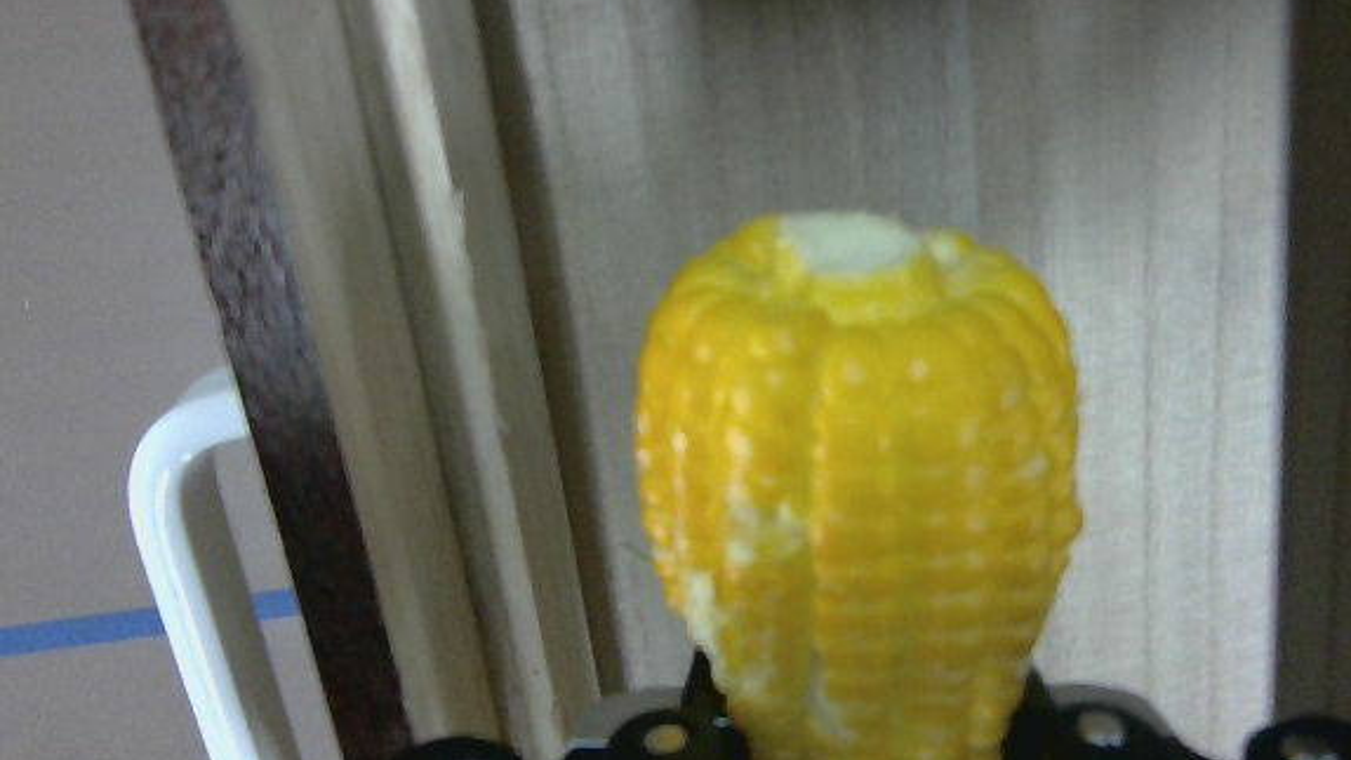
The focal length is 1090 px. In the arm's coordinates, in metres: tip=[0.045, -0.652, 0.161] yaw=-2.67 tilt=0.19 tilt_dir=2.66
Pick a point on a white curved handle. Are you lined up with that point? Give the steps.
White curved handle: at (184, 544)
Spot straight below the gripper: (804, 506)
Error right in the picture ≈ -0.092 m
Error up in the picture ≈ 0.020 m (measured parallel to the ground, though from here the point appears below the landing spot)
Picture right, in the arm's axes = (cos(yaw), sin(yaw)) = (cos(-2.67), sin(-2.67)) = (-0.891, -0.454)
Picture up, in the arm's axes = (-sin(yaw), cos(yaw)) = (0.454, -0.891)
Move = error right × picture right + error up × picture up = -0.092 × (-0.891, -0.454) + 0.020 × (0.454, -0.891) = (0.091, 0.024) m
Target = tip + move = (0.045, -0.652) + (0.091, 0.024) = (0.136, -0.628) m
Distance to move = √(0.091² + 0.024²) = 0.094 m
Lined up (within 0.02 m)? 0.094 ≥ 0.02, so no
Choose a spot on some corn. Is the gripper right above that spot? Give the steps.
Corn: at (860, 380)
Spot straight below the gripper: (804, 506)
Error right in the picture ≈ -0.006 m (measured parallel to the ground, though from here the point appears right of the landing spot)
Error up in the picture ≈ 0.059 m
Picture right, in the arm's axes = (cos(yaw), sin(yaw)) = (cos(-2.67), sin(-2.67)) = (-0.891, -0.454)
Picture up, in the arm's axes = (-sin(yaw), cos(yaw)) = (0.454, -0.891)
Move = error right × picture right + error up × picture up = -0.006 × (-0.891, -0.454) + 0.059 × (0.454, -0.891) = (0.032, -0.050) m
Target = tip + move = (0.045, -0.652) + (0.032, -0.050) = (0.077, -0.702) m
Distance to move = √(0.032² + (-0.050)²) = 0.059 m
Lined up (within 0.02 m)? 0.059 ≥ 0.02, so no
